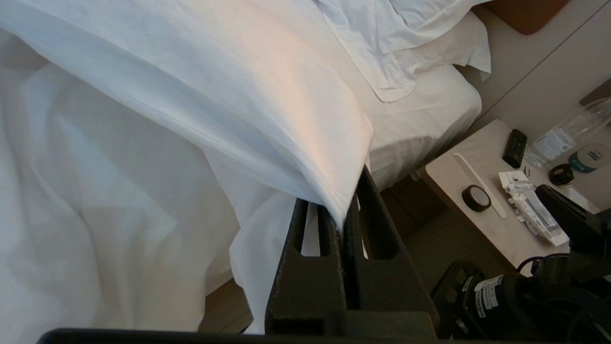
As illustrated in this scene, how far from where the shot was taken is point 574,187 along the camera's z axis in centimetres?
84.2

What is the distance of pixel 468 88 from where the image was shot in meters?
0.818

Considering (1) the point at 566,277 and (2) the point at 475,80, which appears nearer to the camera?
(1) the point at 566,277

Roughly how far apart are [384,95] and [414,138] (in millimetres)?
109

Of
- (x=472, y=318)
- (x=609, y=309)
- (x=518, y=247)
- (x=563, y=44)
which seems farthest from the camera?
(x=563, y=44)

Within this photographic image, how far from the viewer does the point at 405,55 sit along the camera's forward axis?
2.145 feet

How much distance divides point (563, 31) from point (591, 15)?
0.055 meters

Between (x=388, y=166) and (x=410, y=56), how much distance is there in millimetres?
241

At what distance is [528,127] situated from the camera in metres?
0.898

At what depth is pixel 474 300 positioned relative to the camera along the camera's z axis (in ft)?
1.575

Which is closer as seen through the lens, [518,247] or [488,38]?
[518,247]

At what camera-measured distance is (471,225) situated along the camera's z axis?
1.986 feet

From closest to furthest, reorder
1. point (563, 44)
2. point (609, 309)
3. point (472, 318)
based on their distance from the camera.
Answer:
1. point (609, 309)
2. point (472, 318)
3. point (563, 44)

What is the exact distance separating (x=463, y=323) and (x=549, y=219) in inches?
14.33

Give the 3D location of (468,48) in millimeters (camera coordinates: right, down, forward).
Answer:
(450, -347, 848)

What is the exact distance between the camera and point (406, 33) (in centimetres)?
63.7

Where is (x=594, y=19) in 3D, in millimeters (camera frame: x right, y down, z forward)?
(686, -366, 731)

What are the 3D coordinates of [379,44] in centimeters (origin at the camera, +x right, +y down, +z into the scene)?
(15.6, -27.5, 65.3)

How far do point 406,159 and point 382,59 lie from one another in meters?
0.222

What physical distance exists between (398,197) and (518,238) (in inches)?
17.53

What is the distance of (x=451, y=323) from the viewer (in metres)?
0.474

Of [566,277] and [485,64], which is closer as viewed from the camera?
[566,277]

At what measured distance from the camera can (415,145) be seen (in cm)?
66.3
